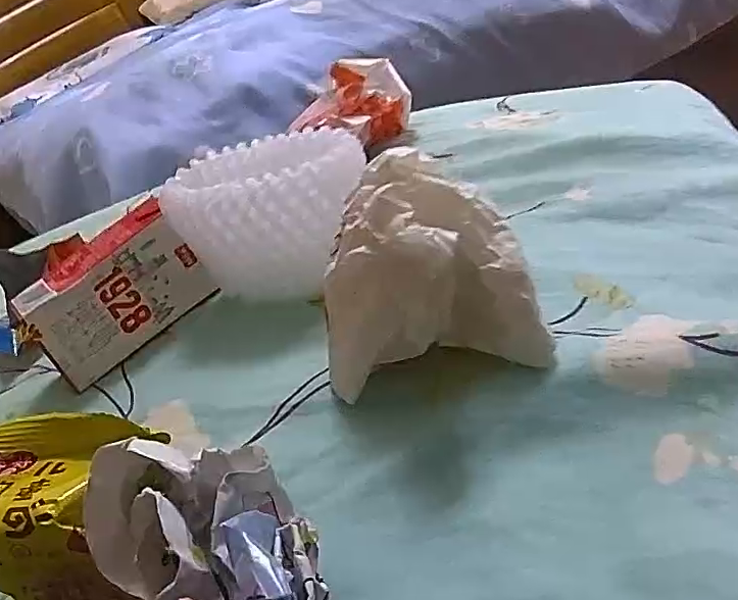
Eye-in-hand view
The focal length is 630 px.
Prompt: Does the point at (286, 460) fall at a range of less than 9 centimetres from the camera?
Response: no

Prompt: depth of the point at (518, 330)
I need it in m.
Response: 0.169 metres

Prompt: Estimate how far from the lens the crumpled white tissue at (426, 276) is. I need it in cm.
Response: 16.4 centimetres

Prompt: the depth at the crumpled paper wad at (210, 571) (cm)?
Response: 10.5 centimetres

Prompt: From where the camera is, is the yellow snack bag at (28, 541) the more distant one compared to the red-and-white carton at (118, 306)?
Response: no

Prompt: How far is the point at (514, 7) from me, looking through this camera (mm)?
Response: 717 millimetres

